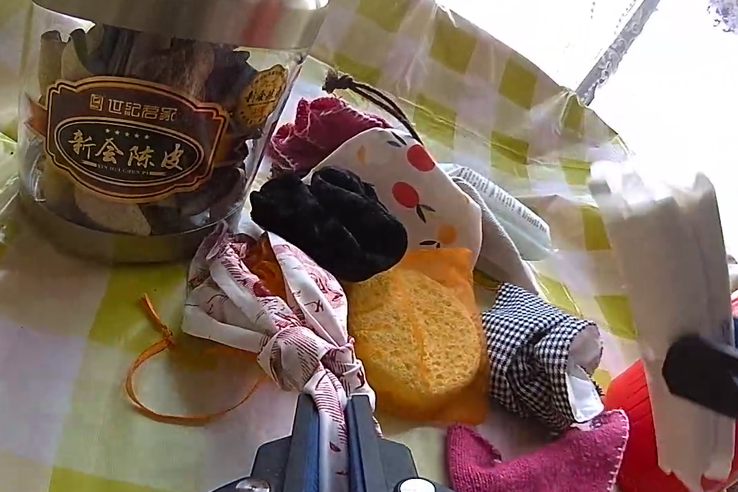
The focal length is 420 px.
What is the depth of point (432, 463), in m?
0.187
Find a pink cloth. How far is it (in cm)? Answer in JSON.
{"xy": [543, 466], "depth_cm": 18.1}
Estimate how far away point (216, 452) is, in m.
0.150
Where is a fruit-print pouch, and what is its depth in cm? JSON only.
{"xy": [419, 184], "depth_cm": 24.6}
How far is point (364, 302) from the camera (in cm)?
20.1
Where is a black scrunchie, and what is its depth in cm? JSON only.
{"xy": [330, 219], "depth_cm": 20.2}
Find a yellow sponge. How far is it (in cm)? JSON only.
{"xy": [419, 342], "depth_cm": 19.9}
